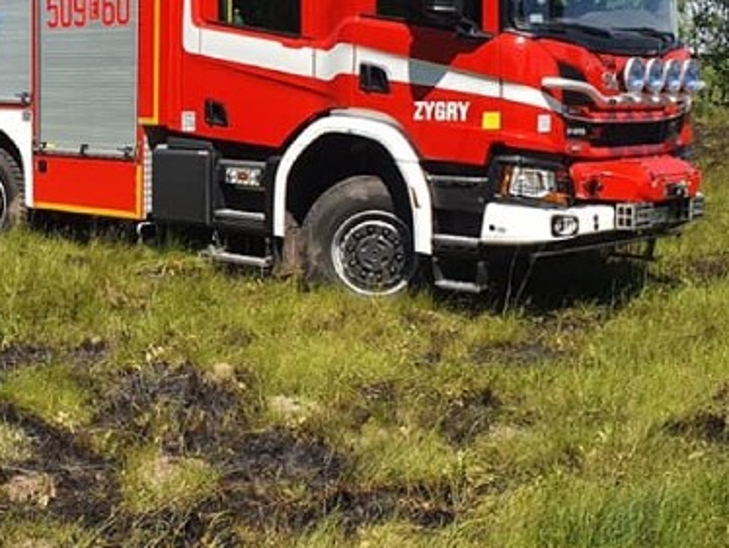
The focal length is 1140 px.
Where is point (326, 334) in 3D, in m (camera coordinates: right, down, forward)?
(-0.25, 0.38, 7.25)

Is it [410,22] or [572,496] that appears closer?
[572,496]

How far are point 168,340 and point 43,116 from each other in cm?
413

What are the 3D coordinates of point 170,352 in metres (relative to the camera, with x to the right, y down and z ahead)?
(-1.16, 0.47, 6.79)

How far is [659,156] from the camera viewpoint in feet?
28.1

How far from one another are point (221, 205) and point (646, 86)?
334 cm

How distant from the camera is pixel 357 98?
8233 mm

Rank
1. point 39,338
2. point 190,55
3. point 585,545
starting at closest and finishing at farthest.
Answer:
point 585,545 → point 39,338 → point 190,55

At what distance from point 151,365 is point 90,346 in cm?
68

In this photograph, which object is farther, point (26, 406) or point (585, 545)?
point (26, 406)

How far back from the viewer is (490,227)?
7.74m

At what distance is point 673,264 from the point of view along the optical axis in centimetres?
1015

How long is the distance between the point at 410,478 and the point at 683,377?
6.96ft

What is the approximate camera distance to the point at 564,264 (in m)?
10.4

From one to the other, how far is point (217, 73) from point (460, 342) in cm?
312

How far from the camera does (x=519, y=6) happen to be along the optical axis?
7542mm

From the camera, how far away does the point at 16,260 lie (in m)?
8.77

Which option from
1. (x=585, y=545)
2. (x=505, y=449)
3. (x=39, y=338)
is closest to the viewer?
(x=585, y=545)

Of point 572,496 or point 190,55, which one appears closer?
point 572,496

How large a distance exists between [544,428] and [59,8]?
20.9ft

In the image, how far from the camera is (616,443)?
5.51m

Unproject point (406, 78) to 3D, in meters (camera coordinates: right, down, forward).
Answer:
(0.29, -1.36, 7.98)

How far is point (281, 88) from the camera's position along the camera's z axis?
28.3 feet
